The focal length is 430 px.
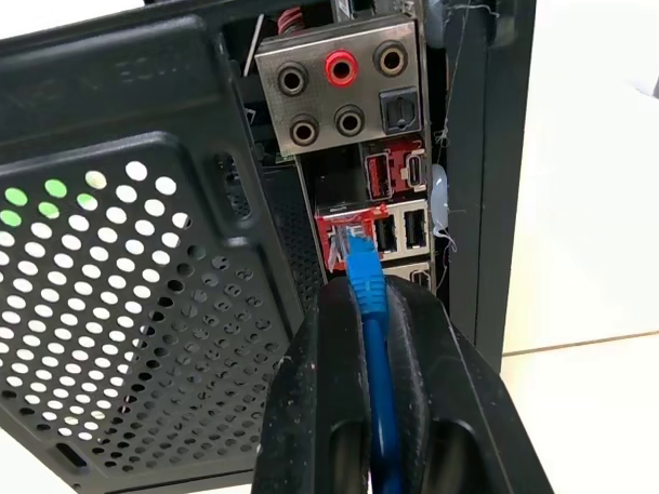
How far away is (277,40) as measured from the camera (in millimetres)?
101

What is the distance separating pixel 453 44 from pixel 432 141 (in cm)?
2.6

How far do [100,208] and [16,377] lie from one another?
81 mm

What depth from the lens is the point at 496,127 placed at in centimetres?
11.0

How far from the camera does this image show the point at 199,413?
16.7 cm

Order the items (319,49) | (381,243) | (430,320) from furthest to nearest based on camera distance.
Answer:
(381,243) > (319,49) > (430,320)

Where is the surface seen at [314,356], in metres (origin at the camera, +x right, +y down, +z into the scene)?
(-0.002, 0.017, 0.066)

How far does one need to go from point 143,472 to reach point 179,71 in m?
0.175

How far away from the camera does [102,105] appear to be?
0.311ft

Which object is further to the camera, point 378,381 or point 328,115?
point 328,115

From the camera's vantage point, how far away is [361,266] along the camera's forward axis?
0.318ft

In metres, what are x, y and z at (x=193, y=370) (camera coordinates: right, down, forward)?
(-0.049, 0.044, 0.151)

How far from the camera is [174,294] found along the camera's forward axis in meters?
0.129

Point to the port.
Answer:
(347, 234)

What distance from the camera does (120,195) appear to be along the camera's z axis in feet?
0.352

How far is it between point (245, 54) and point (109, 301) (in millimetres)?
82

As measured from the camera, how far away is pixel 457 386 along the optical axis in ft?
0.203

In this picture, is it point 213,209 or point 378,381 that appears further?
point 213,209
